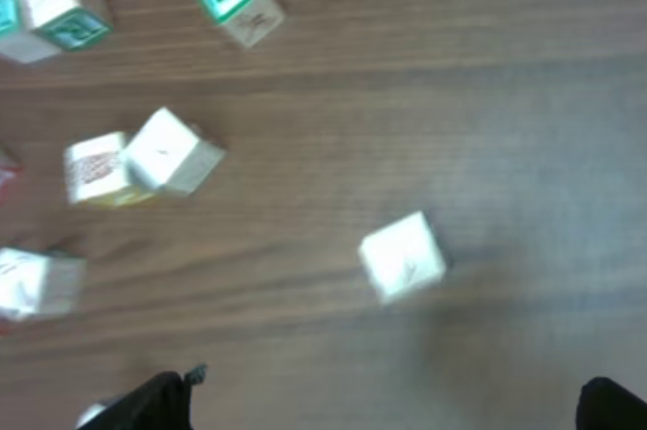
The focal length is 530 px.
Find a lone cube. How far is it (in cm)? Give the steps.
Position in the image: (403, 256)
Endpoints: (367, 273), (438, 241)
Size in the image = √((438 − 367)² + (273 − 241)²) = 78 px
Actual size ≈ 3.4 cm
Depth = focal length × actual size / size in the image = 530 × 3.4 / 78 = 23.1 cm
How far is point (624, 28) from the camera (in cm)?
25.8
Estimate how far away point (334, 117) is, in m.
0.282
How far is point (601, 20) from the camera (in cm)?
26.0
